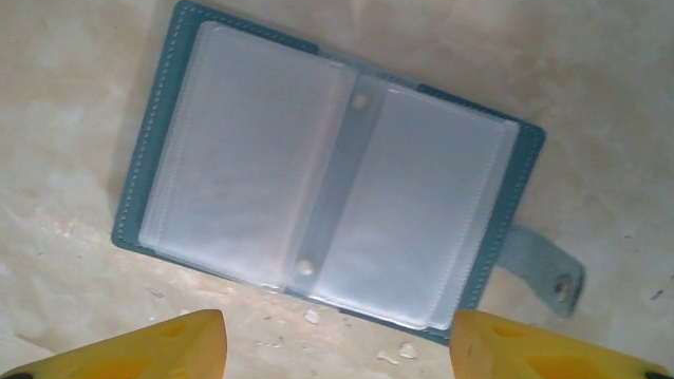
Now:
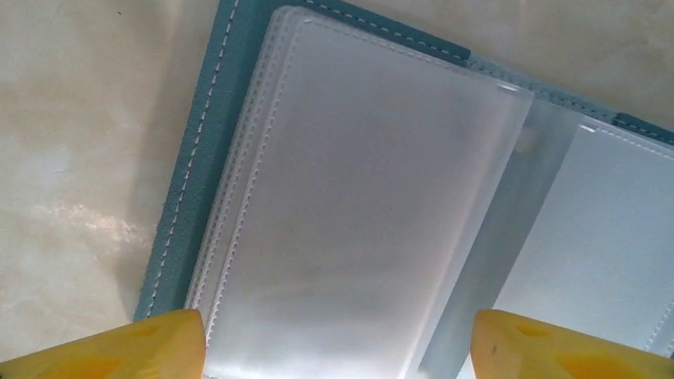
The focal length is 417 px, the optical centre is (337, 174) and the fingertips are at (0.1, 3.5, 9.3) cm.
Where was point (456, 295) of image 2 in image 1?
[319, 202]
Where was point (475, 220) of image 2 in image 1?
[327, 152]
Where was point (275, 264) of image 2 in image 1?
[202, 176]
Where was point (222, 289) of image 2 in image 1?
[170, 192]
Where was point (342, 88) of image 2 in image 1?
[240, 68]
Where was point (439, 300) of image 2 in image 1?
[307, 205]
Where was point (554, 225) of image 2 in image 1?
[380, 155]
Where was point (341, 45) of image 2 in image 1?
[239, 43]
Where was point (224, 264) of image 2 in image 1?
[171, 175]
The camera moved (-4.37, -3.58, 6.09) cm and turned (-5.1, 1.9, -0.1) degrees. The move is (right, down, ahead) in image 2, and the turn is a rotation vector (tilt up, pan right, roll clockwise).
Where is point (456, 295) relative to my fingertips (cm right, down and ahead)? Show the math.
In image 1: (319, 202)
Lens distortion: small
Corrected for the turn = (319, 202) rotated by (5.1, -1.9, 0.1) degrees = (305, 165)
Shift in x = 305 − 456 = -151 px
Pixels from centre = 305 − 337 = -32 px
Depth = (focal length × move right − pixels from centre × move ahead) / shift = (417 × (-4.37) − (-32) × 6.09) / (-151) = (-1822.29 − (-194.88)) / (-151) = -1627.41 / (-151) = 10.8 cm
Right of the camera = (x − centre x) × depth / focal length = (456 − 337) × 10.8 / 417 = 3.1 cm
Down from the camera = (y − centre y) × depth / focal length = (295 − 174) × 10.8 / 417 = 3.1 cm
Offset = (right, down, depth) − fingertips = (3.1, 3.1, 10.8) − (0.1, 3.5, 9.3) = (3.0, -0.4, 1.5) cm
Between the fingers? maybe
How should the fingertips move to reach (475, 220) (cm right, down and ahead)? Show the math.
In image 1: (327, 152)
Lens distortion: small
Corrected for the turn = (327, 152) rotated by (5.1, -1.9, 0.1) degrees = (313, 114)
Shift in x = 313 − 475 = -162 px
Pixels from centre = 313 − 337 = -24 px
Depth = (focal length × move right − pixels from centre × move ahead) / shift = (417 × (-4.37) − (-24) × 6.09) / (-162) = (-1822.29 − (-146.16)) / (-162) = -1676.13 / (-162) = 10.3 cm
Right of the camera = (x − centre x) × depth / focal length = (475 − 337) × 10.3 / 417 = 3.4 cm
Down from the camera = (y − centre y) × depth / focal length = (220 − 174) × 10.3 / 417 = 1.1 cm
Offset = (right, down, depth) − fingertips = (3.4, 1.1, 10.3) − (0.1, 3.5, 9.3) = (3.3, -2.4, 1.0) cm
Between the fingers? no
